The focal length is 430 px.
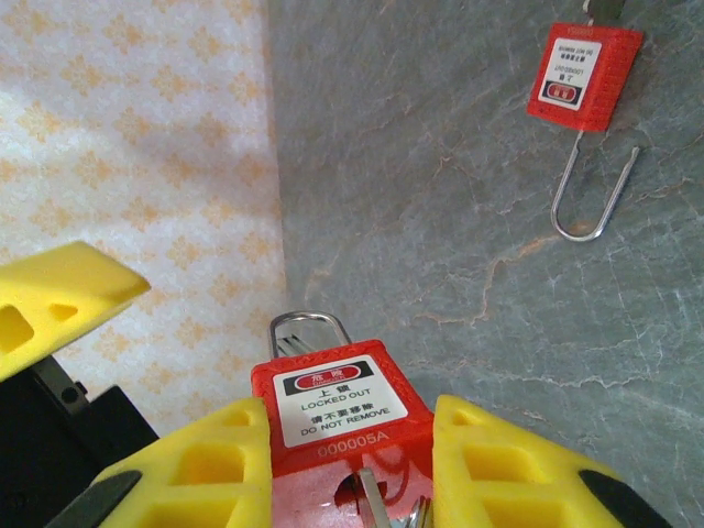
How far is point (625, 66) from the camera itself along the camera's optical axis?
0.199 m

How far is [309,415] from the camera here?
0.315ft

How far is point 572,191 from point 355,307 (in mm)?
307

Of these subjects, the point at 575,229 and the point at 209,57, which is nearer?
the point at 575,229

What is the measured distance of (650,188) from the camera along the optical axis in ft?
0.659

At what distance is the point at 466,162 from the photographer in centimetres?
31.1

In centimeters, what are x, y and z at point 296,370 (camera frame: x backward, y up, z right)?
(-11.0, -2.8, -1.5)

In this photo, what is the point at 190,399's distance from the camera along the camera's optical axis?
2.515ft

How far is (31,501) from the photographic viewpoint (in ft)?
0.459

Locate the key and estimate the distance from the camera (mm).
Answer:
(370, 497), 84 mm

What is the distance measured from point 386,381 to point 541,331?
196mm

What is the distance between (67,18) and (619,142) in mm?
772

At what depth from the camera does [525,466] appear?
0.071 m

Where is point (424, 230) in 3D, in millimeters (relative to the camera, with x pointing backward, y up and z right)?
(-368, 26, 58)

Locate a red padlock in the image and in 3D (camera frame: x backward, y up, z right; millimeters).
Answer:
(339,402), at (-99, -33, -4)

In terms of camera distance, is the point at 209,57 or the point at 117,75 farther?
the point at 209,57

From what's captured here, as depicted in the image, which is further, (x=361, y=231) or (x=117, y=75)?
(x=117, y=75)

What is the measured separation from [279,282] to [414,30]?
56.1cm

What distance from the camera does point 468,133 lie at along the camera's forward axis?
307 millimetres
